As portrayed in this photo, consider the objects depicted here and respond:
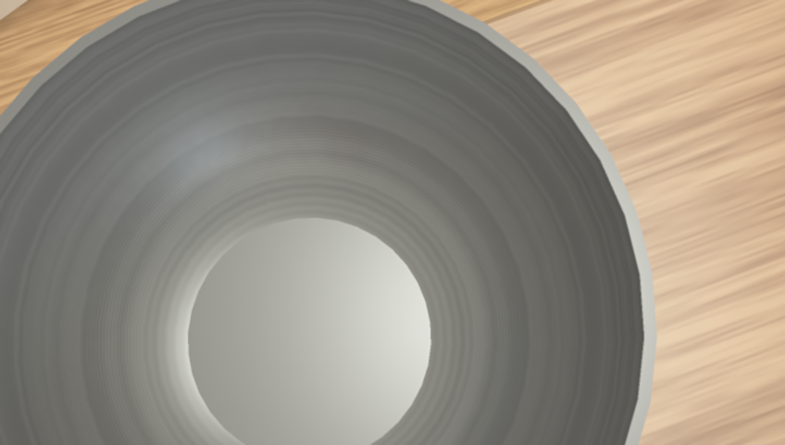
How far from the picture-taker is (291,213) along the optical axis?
0.347 metres

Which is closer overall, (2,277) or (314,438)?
(2,277)

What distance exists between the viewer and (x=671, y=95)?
1.171ft

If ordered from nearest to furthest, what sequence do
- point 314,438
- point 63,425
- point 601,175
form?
1. point 601,175
2. point 63,425
3. point 314,438

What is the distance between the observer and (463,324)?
33.9cm

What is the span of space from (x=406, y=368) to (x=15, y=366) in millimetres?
108

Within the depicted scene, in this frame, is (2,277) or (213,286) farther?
(213,286)

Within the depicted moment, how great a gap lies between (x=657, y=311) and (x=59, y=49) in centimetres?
104.5

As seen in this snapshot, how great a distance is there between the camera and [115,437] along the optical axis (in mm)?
325

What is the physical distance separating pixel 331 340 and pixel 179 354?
45 mm

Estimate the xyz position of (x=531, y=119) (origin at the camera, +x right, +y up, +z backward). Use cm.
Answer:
(3.6, 2.7, -30.4)

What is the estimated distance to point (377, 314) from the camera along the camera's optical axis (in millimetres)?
343

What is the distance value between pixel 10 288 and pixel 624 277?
159 millimetres

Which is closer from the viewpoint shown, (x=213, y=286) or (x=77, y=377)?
(x=77, y=377)

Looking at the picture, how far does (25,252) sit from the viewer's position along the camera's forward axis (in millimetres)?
312

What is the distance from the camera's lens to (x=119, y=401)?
33.0 cm

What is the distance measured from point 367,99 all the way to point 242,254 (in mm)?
59

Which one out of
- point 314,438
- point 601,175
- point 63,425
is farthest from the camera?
point 314,438

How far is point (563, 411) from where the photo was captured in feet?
1.012

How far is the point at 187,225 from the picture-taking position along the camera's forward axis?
1.129 feet

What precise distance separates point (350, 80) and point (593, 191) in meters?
0.077

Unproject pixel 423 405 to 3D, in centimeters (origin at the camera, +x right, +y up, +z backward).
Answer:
(0.9, -5.3, -33.7)

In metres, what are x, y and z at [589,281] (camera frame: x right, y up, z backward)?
(0.052, -0.015, -0.307)
